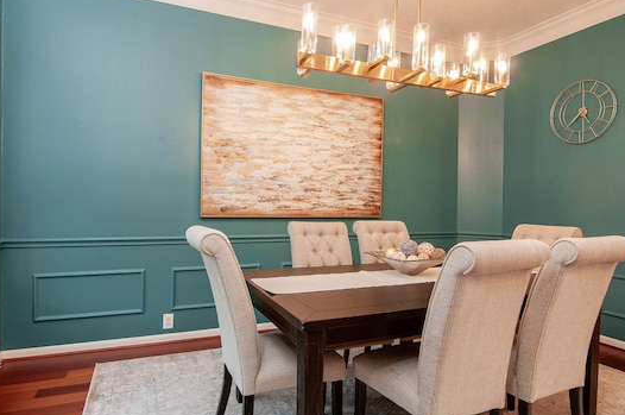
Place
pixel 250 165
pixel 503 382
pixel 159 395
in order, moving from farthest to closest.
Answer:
1. pixel 250 165
2. pixel 159 395
3. pixel 503 382

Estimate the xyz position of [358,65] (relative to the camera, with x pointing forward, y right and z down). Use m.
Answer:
(2.03, 0.23, -0.72)

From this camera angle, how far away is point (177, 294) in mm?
3201

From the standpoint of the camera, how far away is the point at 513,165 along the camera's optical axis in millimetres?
4106

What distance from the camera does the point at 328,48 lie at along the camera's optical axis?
12.2 ft

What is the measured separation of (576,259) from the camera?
1512 mm

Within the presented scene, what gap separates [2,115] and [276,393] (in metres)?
2.58

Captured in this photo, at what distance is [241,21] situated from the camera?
11.1ft

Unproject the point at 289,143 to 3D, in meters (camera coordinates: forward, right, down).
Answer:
(3.52, -0.21, -0.57)

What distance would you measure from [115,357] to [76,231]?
95cm

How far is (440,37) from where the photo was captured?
404 cm

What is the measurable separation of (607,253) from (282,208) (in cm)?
241

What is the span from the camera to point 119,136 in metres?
3.03

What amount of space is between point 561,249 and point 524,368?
20.5 inches

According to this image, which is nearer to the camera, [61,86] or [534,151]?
[61,86]

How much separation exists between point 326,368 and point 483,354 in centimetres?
65

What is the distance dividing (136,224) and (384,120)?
2.46 meters

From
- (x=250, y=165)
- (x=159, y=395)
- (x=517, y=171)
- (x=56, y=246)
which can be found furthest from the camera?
(x=517, y=171)

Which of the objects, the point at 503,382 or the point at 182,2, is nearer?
the point at 503,382

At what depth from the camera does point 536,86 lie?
3.89 metres

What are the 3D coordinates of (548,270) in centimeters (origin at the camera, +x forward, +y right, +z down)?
(158, 93, 25)

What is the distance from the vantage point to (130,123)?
305cm

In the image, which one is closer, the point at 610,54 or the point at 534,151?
the point at 610,54
